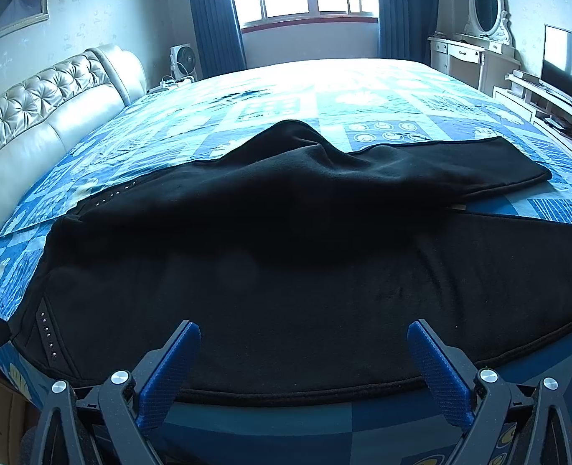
Length of the straight line joining point (270, 237) and point (399, 85)? (Unit: inches)
About 28.5 inches.

Guess how far point (399, 85) is from the lens. (Unit: inches)
About 25.5 inches.

Compare point (270, 364) with point (239, 95): which one is closer to the camera?
Point (270, 364).

